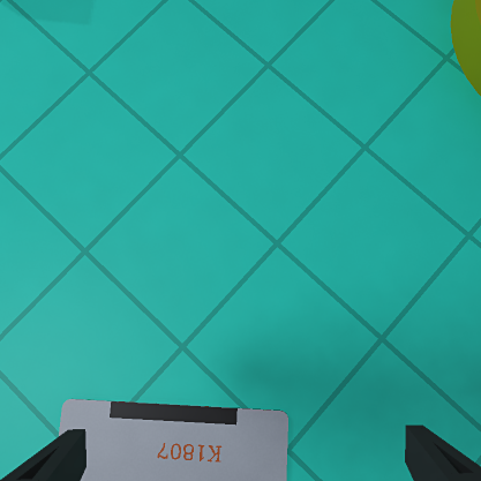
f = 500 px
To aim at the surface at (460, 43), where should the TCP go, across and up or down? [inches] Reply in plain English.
3.6 in to the right and 4.8 in up in the gripper frame.
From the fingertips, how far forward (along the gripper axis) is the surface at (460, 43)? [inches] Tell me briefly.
3.6 in.
